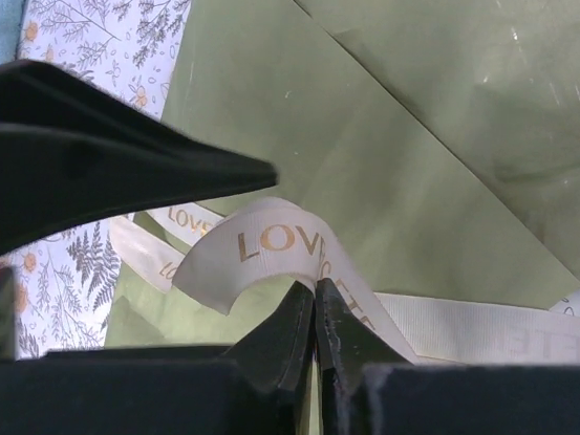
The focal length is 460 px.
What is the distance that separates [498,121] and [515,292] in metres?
0.063

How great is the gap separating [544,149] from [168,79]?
26.4 centimetres

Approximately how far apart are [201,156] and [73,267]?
1.019 feet

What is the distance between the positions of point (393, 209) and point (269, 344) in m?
0.109

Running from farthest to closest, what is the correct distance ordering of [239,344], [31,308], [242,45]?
[31,308] → [242,45] → [239,344]

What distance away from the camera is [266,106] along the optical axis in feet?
0.690

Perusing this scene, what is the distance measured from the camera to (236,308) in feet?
0.779

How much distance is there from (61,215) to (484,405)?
91mm

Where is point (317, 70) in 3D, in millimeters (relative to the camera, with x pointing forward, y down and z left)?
(192, -62, -12)

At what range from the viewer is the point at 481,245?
164mm

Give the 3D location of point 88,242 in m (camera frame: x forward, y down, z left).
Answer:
(0.386, 0.021, 0.167)

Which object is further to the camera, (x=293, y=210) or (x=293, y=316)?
(x=293, y=210)

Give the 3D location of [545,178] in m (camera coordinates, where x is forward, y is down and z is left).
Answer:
(0.163, -0.015, -0.095)

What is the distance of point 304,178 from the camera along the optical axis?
20.6 cm

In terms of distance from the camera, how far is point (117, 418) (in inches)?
1.26

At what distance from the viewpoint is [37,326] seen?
1.405 feet

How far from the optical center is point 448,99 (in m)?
0.165

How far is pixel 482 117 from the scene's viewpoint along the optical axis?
0.161 m

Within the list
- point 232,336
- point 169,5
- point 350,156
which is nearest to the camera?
point 350,156

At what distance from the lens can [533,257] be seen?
6.22 inches

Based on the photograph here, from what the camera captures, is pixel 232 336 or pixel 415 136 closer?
pixel 415 136

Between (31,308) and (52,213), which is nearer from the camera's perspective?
(52,213)

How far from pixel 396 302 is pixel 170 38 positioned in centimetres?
25.9
